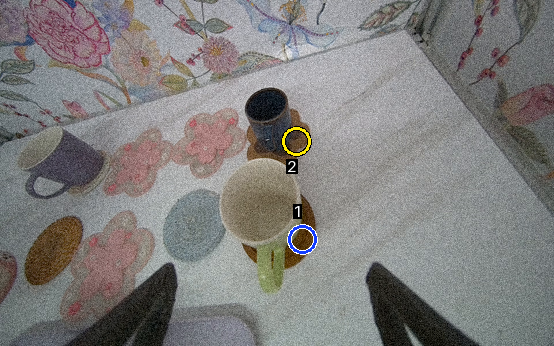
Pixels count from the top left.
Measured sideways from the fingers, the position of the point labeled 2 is 0.051 m to the right.
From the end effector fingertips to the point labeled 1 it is 0.178 m.
